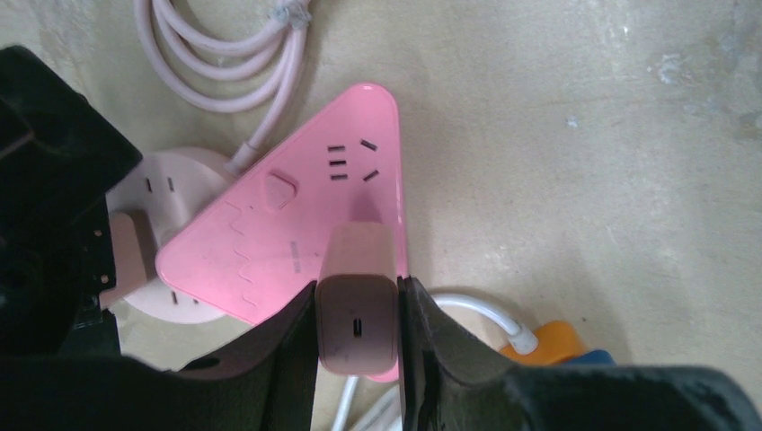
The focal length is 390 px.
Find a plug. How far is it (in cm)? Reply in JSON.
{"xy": [356, 292], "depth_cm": 12.1}
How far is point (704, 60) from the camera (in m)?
0.171
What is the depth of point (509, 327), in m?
0.211
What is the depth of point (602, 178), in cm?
19.3
